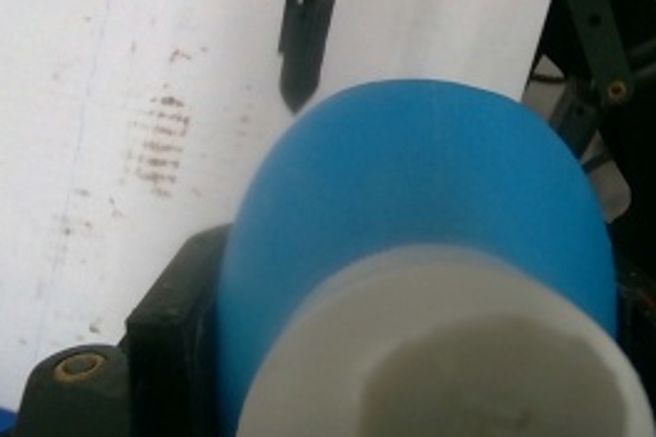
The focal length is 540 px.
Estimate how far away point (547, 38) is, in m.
0.391
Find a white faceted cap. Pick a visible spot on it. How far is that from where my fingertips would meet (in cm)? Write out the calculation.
Where the fingertips would meet: at (381, 262), depth: about 11.4 cm
White faceted cap: at (446, 405), depth: about 5.6 cm
Ahead = object depth - fingertip depth = 5.6 - 11.4 = -5.8 cm
Right of the fingertips: about 0.2 cm
Down from the fingertips: about 1.1 cm
Straight-line distance = sqrt(ahead^2 + right^2 + down^2) = sqrt((-5.8)^2 + 0.2^2 + 1.1^2) = 5.9 cm
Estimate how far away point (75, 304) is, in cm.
40.8
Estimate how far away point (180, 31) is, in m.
0.386
